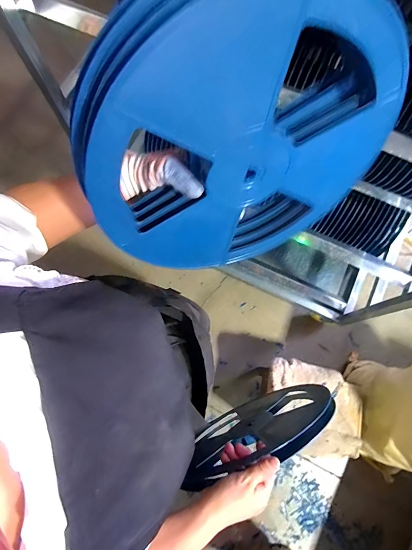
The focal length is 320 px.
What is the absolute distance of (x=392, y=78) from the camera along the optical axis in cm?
30.2

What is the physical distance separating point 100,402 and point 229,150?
0.249 meters

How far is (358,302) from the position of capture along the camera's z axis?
46.86 inches

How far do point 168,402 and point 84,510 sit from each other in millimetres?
118

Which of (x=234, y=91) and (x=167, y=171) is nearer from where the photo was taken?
(x=234, y=91)

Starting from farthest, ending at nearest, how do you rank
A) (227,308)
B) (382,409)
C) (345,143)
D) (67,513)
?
1. (227,308)
2. (382,409)
3. (345,143)
4. (67,513)

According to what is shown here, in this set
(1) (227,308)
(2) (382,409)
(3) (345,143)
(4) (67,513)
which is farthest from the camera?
(1) (227,308)

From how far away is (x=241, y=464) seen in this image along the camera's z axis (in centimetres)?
46.4

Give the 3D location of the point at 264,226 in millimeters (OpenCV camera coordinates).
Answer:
(85, -71, 472)

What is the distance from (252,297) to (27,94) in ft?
4.628

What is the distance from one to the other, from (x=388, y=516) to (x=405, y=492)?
4.10 inches

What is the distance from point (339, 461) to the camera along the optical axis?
1239mm

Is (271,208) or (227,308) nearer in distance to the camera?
(271,208)

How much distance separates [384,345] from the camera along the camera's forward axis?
53.43 inches

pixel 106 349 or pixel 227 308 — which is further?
pixel 227 308

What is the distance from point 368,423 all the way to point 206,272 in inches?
32.09

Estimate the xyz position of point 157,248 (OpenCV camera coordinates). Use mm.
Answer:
(-59, -33, 396)

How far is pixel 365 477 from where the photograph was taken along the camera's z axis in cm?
124.1

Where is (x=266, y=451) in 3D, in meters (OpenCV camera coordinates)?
(0.087, 0.253, 0.466)

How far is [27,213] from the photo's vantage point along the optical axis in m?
0.345

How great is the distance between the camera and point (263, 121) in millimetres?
293

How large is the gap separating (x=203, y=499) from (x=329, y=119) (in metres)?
0.488

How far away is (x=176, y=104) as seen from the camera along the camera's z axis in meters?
0.261
